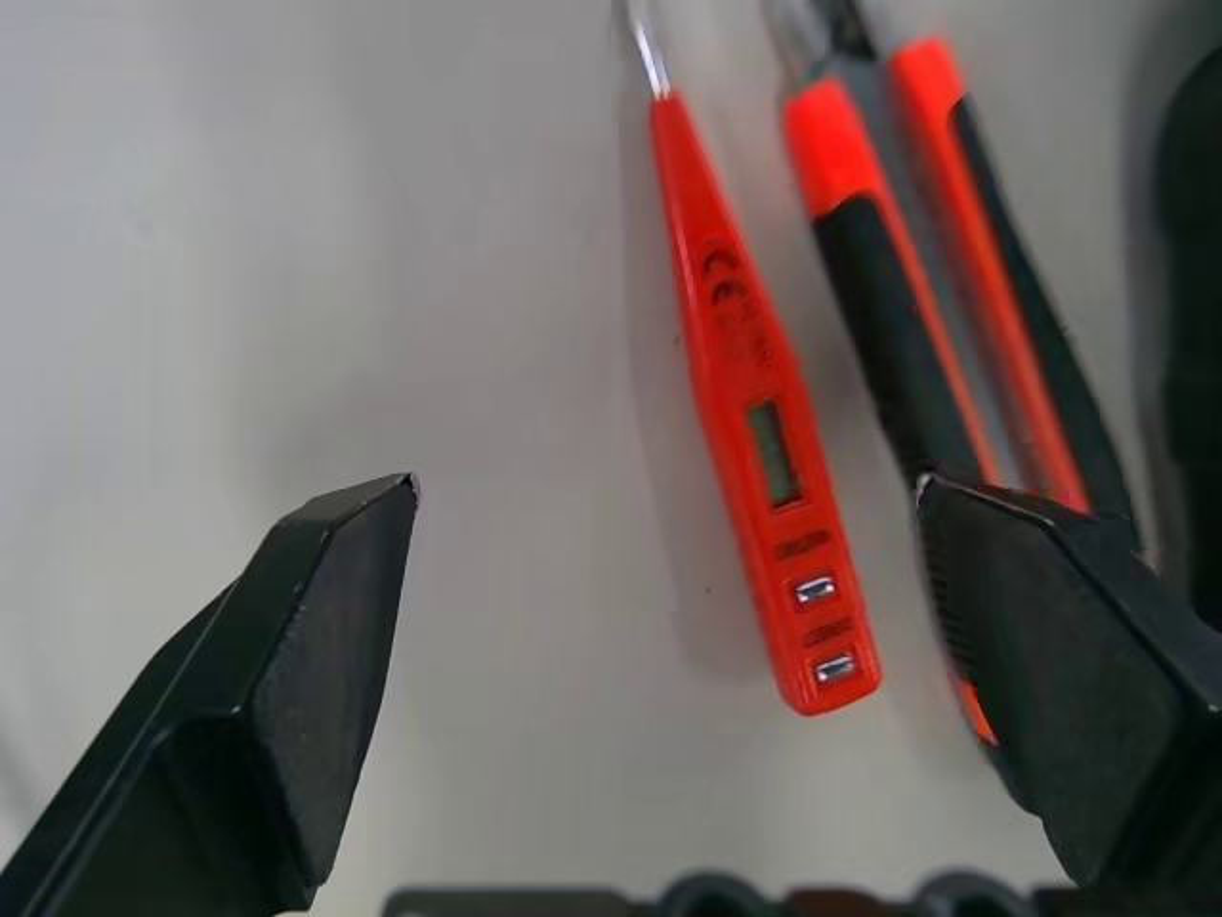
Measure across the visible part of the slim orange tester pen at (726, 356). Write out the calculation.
Real size ≈ 1.6 cm
Edges: (689, 367), (785, 340)
Apparent size = √((785 − 689)² + (367 − 340)²) = 100 px
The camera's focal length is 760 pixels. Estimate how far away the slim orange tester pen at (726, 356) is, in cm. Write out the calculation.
Depth = focal length × real size ÷ apparent size = 760 × 1.6 ÷ 100 = 12.2 cm
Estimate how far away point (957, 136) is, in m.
0.119
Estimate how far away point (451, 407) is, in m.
0.120
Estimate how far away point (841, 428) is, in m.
0.131
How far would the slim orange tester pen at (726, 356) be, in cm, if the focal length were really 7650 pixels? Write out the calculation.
Depth = focal length × real size ÷ apparent size = 7650 × 1.6 ÷ 100 = 122.4 cm
